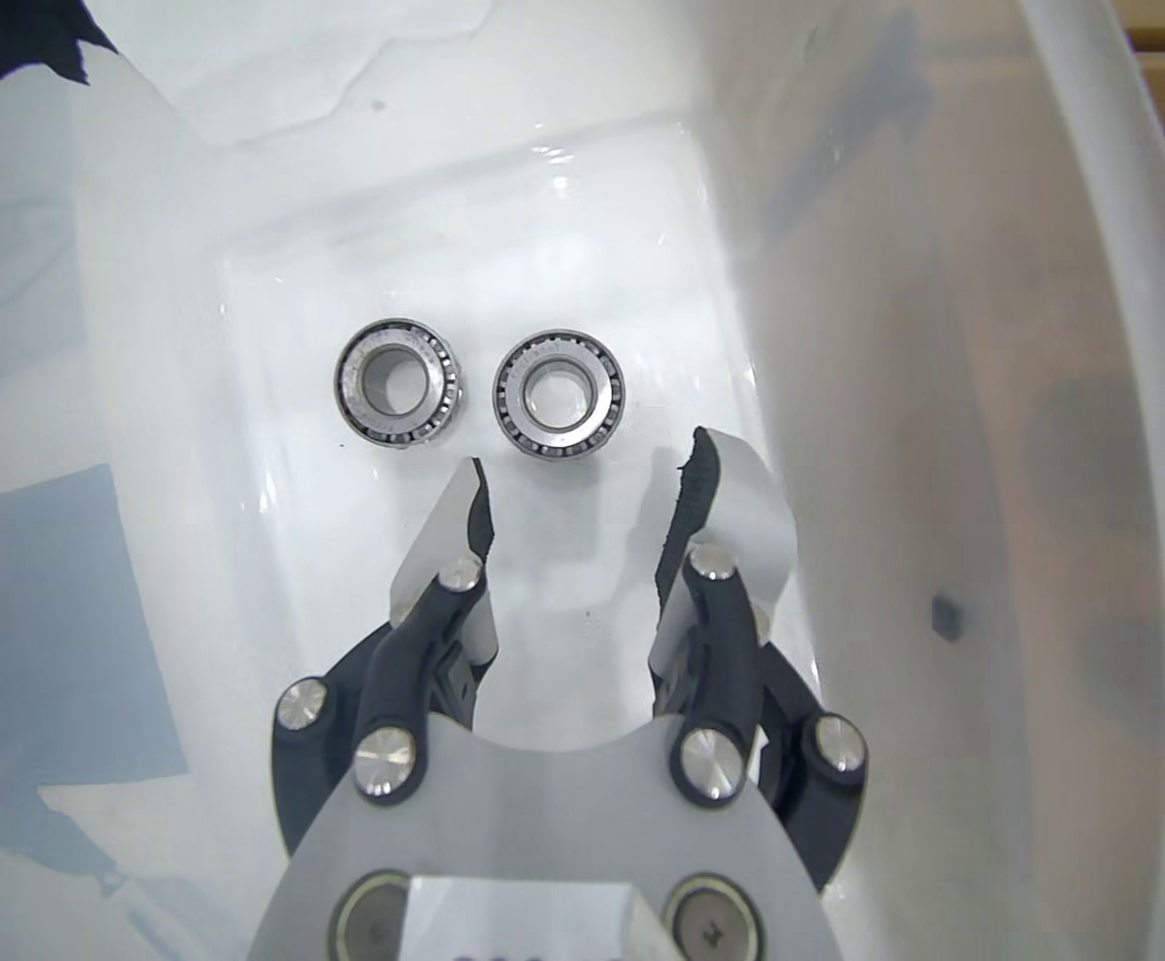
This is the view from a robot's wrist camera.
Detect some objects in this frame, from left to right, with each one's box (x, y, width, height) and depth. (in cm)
- white plastic bin: [0, 0, 1165, 961], 14.4 cm
- metal roller bearing: [334, 319, 127, 129], 12.7 cm
- metal roller bearing: [493, 329, 131, 131], 12.3 cm

